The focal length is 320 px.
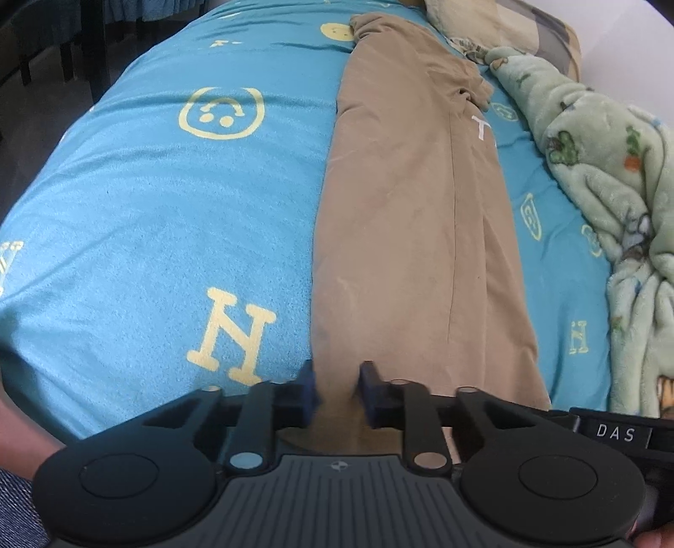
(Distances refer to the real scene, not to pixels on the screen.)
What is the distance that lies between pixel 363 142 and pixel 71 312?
26.2cm

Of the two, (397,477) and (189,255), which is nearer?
(397,477)

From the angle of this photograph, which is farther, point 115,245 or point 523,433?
point 115,245

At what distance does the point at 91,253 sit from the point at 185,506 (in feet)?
0.607

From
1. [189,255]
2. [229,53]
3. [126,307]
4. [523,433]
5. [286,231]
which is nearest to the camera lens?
[523,433]

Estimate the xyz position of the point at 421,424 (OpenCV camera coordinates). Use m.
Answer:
(0.021, 0.035, 0.076)

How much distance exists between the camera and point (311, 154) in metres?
0.249

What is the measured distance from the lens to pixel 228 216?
19.9 centimetres

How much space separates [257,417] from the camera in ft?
0.258

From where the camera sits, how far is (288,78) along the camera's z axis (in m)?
0.281

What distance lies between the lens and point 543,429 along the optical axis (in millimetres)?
64

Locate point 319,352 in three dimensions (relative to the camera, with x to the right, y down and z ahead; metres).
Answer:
(-0.011, 0.031, 0.165)

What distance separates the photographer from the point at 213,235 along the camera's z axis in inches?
7.51

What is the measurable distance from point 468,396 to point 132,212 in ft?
0.716

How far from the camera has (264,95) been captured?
0.254 m

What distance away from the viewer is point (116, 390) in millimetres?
135

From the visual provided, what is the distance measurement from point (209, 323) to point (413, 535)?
16.0 centimetres
